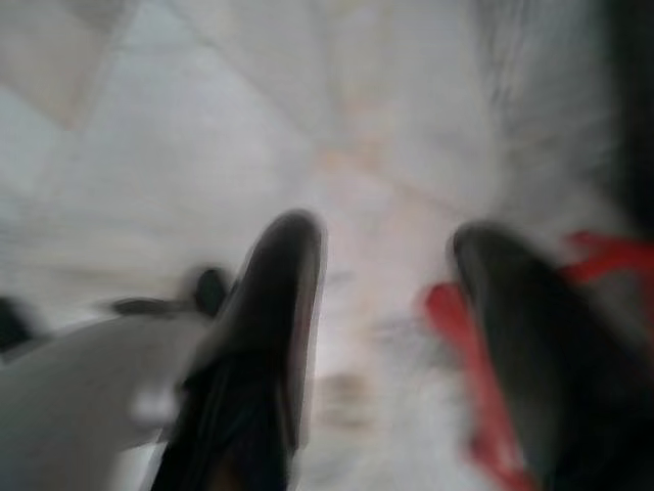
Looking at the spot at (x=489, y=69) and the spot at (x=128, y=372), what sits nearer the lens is the spot at (x=128, y=372).
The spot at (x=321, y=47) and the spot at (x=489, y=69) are 284 millimetres apart.
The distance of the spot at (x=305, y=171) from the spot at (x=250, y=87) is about 147 millimetres.
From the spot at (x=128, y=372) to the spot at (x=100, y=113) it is 496 millimetres.
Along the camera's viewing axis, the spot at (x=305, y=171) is 642 millimetres out.
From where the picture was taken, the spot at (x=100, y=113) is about 595 millimetres away.
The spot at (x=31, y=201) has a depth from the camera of 599 millimetres.
